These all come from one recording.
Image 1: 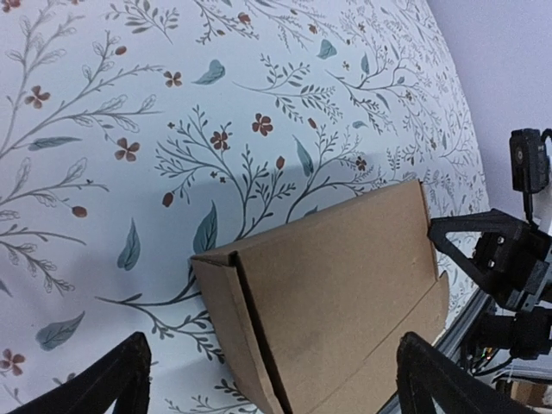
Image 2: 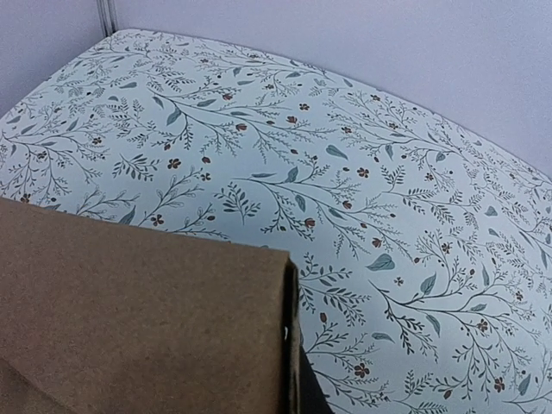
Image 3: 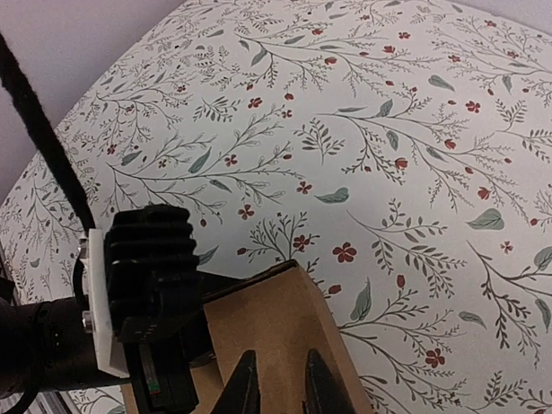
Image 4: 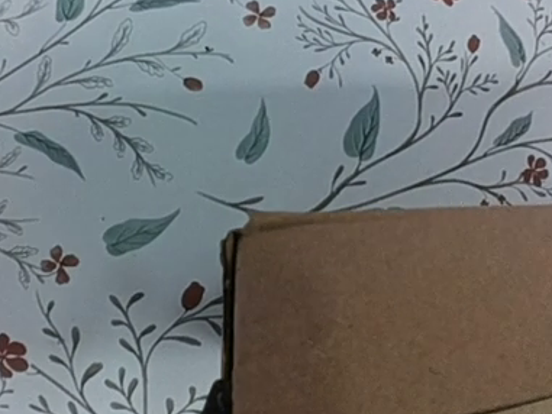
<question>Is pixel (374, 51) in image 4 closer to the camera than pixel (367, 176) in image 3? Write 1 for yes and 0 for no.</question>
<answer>1</answer>
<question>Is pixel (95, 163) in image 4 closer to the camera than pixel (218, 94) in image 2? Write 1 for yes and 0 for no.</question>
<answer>1</answer>
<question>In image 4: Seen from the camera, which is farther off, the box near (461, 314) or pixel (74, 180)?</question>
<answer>Pixel (74, 180).</answer>
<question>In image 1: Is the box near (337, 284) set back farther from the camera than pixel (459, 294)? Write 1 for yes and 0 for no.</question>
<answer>0</answer>
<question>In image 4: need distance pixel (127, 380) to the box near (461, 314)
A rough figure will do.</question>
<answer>141 millimetres.</answer>
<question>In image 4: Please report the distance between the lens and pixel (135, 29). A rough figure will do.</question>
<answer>192 millimetres.</answer>
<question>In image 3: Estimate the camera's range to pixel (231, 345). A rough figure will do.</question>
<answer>123 millimetres.</answer>
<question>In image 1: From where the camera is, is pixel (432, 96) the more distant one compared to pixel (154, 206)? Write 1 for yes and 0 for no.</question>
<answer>1</answer>
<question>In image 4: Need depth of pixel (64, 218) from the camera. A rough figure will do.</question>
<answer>184 millimetres.</answer>
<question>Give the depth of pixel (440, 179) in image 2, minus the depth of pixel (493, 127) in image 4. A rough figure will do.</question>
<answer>171 millimetres.</answer>
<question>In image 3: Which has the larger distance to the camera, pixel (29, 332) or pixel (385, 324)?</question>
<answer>Pixel (385, 324).</answer>
